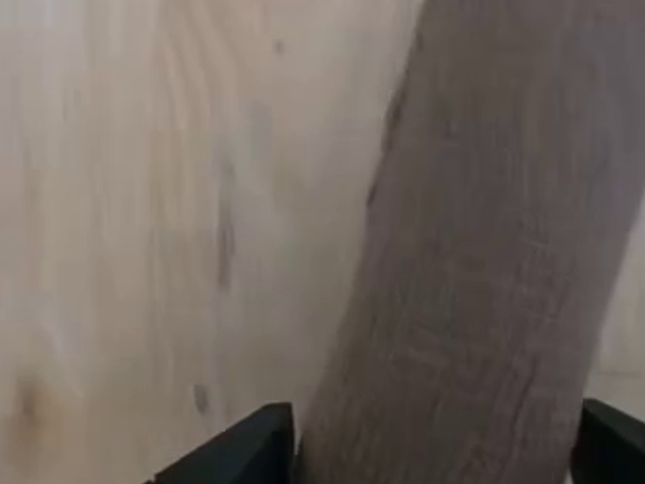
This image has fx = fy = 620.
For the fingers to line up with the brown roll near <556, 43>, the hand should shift 1.6 cm right.
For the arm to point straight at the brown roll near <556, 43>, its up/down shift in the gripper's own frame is 6.1 cm up.
